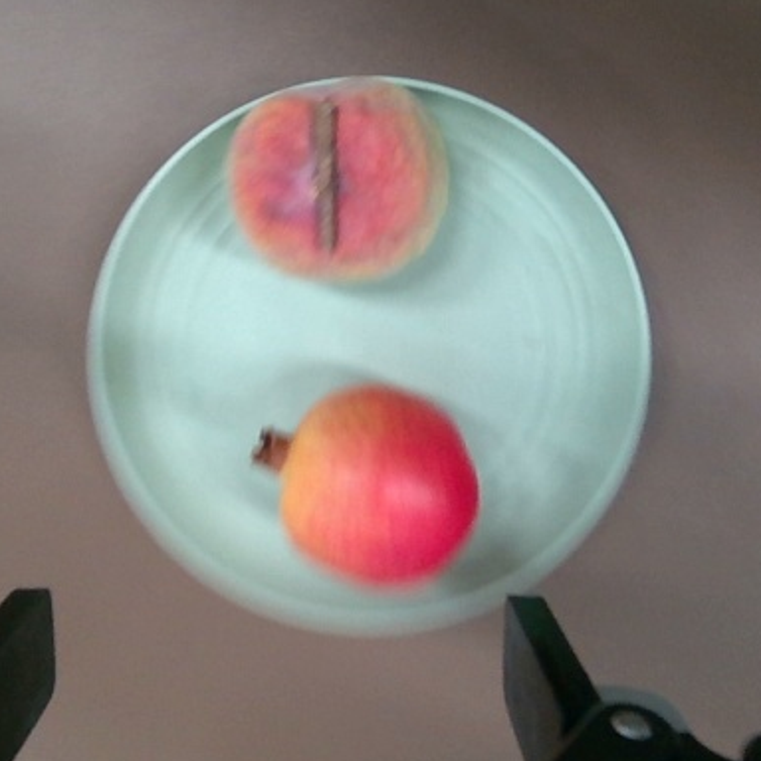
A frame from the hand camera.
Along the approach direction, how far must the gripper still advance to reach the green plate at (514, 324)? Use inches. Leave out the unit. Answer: 6.6
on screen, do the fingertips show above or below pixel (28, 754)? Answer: above
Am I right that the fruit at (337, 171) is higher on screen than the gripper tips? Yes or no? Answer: yes
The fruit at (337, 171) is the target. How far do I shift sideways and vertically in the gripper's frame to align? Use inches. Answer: right: 0.5; up: 4.0
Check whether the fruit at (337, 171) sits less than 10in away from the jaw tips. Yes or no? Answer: yes
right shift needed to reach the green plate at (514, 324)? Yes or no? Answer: yes
